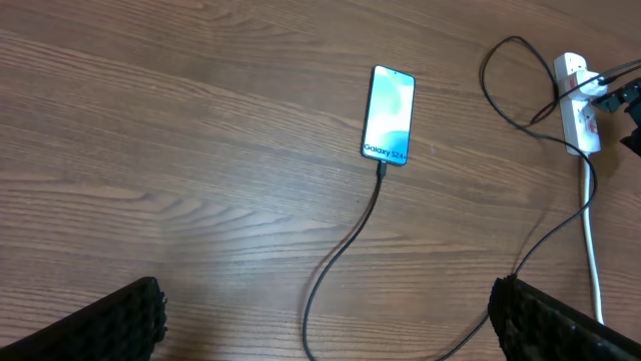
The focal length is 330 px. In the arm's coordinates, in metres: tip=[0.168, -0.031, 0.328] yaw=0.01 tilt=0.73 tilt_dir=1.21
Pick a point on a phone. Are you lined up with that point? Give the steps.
Phone: at (388, 123)
Where the gripper would land if lowered vertically: (235, 261)
Error right in the image ≈ 0.217 m
Error up in the image ≈ 0.208 m
Image right, in the arm's axes = (cos(yaw), sin(yaw)) = (cos(0.01), sin(0.01)) = (1.000, 0.010)
Image up, in the arm's axes = (-sin(yaw), cos(yaw)) = (-0.010, 1.000)
Move = error right × image right + error up × image up = 0.217 × (1.000, 0.010) + 0.208 × (-0.010, 1.000) = (0.215, 0.210) m
Target = tip + move = (0.168, -0.031) + (0.215, 0.210) = (0.383, 0.179) m
Length of the move = √(0.215² + 0.210²) = 0.301 m
Lined up (within 0.02 m)? 0.301 ≥ 0.02, so no
